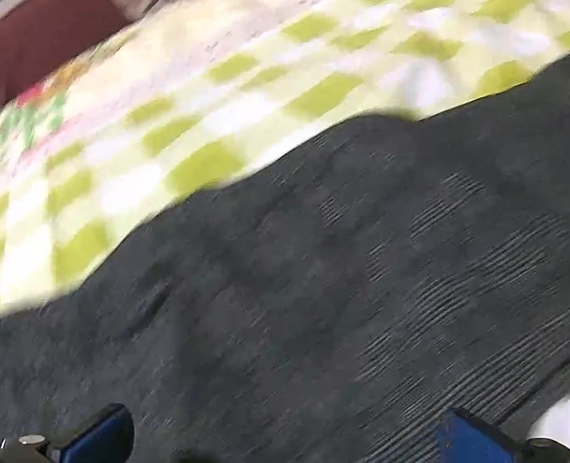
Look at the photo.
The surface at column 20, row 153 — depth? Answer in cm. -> It's about 61.9 cm away.
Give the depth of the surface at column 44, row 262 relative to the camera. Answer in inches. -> The depth is 13.2 in.
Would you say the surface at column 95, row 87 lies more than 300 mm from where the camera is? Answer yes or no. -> yes
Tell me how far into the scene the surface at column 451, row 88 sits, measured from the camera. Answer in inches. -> It's 12.8 in away.
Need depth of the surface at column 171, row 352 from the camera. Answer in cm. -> About 17.4 cm.
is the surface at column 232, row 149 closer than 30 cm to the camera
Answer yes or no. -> no
